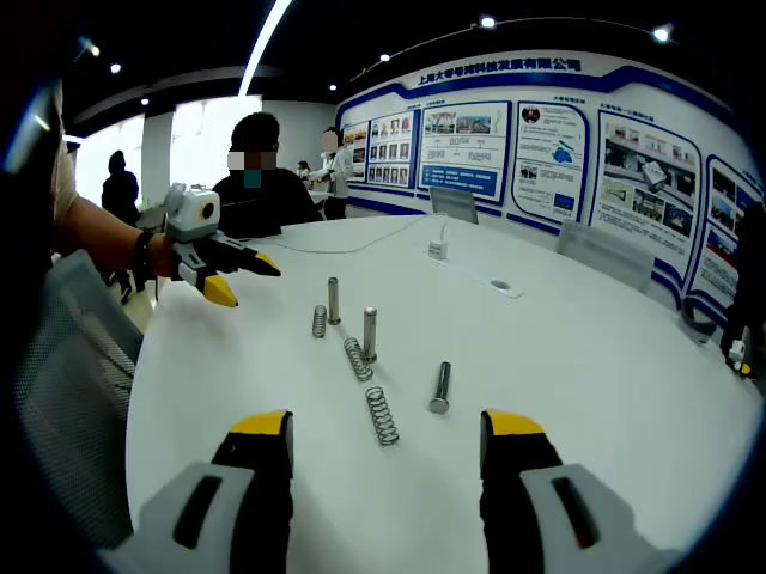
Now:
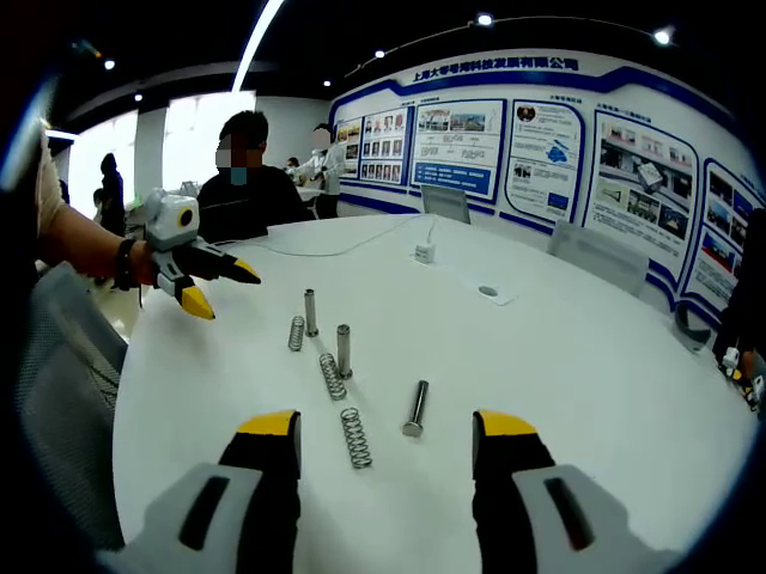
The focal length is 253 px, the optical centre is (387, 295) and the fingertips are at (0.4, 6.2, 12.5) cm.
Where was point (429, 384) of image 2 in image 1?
[451, 366]
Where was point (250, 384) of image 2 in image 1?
[274, 369]
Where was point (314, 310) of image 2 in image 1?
[337, 298]
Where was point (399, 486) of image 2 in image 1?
[420, 467]
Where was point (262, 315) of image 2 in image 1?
[282, 305]
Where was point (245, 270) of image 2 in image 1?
[266, 263]
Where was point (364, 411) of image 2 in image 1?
[389, 391]
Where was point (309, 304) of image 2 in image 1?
[333, 292]
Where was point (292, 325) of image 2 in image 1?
[315, 314]
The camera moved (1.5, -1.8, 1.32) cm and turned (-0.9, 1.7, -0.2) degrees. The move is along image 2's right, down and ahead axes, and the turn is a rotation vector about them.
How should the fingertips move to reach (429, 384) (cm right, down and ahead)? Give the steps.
Same point in image 1: (451, 366)
Lens distortion: small
Corrected for the turn = (451, 366) rotated by (0.9, -1.7, 0.2) degrees = (443, 361)
Disparity in y = 361 − 384 = -23 px
Pixels from centre = 361 − 295 = 66 px
Depth = (focal length × move down − pixels from centre × move ahead) / disparity = (253 × (-1.8) − 66 × 1.32) / (-23) = (-455.4 − 87.12) / (-23) = -542.52 / (-23) = 23.6 cm
Right of the camera ≈ 4.1 cm
Down from the camera ≈ 8.8 cm
Offset = (right, down, depth) − fingertips = (4.1, 8.8, 23.6) − (0.4, 6.2, 12.5) = (3.7, 2.6, 11.1) cm
Between the fingers? no
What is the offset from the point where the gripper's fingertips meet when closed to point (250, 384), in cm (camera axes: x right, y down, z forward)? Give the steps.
Same point in image 1: (274, 369)
Lens distortion: too large to triangulate
Depth ≈ 20.9 cm
Right of the camera ≈ -13.3 cm
Down from the camera ≈ 8.7 cm
Offset = (right, down, depth) − fingertips = (-13.3, 8.7, 20.9) − (0.4, 6.2, 12.5) = (-13.7, 2.5, 8.4) cm
Between the fingers? no
